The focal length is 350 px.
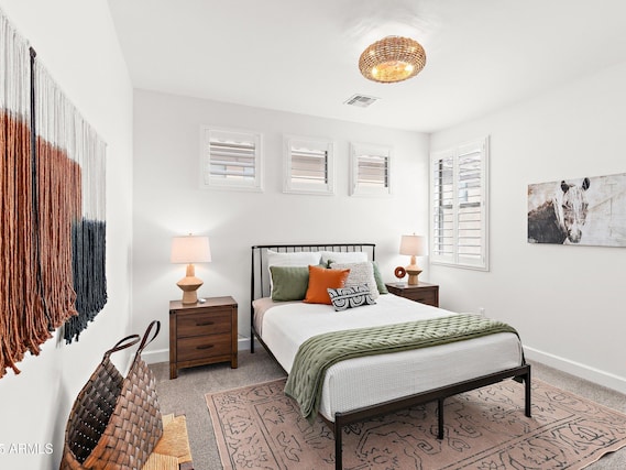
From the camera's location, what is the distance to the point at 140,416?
60.0 inches

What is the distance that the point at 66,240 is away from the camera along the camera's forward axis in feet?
4.29

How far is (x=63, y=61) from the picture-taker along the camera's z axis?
1.52m

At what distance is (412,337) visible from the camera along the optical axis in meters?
2.33

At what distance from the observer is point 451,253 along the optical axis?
4.78 m

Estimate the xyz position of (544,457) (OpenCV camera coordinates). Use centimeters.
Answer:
(141, 135, 207)

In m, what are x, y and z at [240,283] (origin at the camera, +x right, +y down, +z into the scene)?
(-0.83, 0.56, 4.07)

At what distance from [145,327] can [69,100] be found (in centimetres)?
279

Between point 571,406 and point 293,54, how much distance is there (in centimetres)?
359

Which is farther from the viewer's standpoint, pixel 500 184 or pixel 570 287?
pixel 500 184

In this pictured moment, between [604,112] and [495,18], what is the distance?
159cm

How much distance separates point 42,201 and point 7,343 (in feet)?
1.44

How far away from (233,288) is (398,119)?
9.75ft

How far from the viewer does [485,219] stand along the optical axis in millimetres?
4225

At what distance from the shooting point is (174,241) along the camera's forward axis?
3506 mm

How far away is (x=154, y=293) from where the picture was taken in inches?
147

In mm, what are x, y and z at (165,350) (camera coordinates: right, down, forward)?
(-1564, 1229, 3786)

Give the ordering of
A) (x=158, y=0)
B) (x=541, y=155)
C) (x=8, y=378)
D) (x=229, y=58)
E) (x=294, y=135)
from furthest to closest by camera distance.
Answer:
(x=294, y=135), (x=541, y=155), (x=229, y=58), (x=158, y=0), (x=8, y=378)

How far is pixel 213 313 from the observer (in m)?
3.48

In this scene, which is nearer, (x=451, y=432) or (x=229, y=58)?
(x=451, y=432)

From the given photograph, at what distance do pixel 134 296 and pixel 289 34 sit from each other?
2.89 meters

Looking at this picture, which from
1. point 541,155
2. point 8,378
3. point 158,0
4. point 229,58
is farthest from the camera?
point 541,155

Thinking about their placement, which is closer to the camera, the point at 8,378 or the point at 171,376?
the point at 8,378
